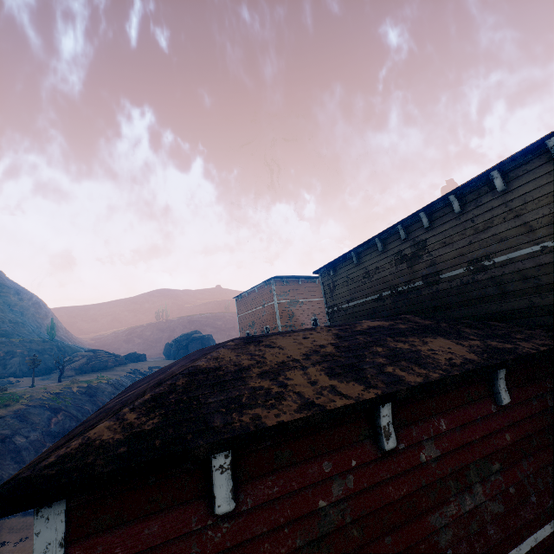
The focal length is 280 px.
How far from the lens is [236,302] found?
3080cm

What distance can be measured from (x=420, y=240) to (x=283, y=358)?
23.2 ft

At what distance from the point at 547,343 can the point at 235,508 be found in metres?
5.21

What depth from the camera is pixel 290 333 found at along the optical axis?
4.97 m

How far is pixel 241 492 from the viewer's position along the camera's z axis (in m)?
2.40

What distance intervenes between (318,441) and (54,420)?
30.2m

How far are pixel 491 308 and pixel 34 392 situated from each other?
36.2m

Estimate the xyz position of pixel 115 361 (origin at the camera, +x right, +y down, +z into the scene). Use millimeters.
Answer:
(-26190, 13692, 44938)

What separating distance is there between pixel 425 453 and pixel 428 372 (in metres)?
0.89

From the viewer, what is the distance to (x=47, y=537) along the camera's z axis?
6.15 feet

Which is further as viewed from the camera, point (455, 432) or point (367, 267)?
point (367, 267)

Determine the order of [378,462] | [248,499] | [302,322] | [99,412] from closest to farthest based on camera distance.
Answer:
[248,499] → [378,462] → [99,412] → [302,322]

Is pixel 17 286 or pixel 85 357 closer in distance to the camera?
pixel 85 357

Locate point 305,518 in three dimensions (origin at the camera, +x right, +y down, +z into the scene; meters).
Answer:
(0.27, 2.22, 2.54)

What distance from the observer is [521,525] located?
3.42 m

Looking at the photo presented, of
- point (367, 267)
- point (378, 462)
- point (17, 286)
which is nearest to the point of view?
point (378, 462)

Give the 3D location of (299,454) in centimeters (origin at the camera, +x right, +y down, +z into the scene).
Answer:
(22, 171, 266)

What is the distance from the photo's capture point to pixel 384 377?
327cm

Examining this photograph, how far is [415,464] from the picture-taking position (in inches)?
122

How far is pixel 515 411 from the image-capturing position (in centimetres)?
394

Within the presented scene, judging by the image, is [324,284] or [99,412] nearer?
[99,412]

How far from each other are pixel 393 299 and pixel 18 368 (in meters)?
55.9

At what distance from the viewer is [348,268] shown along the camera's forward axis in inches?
478
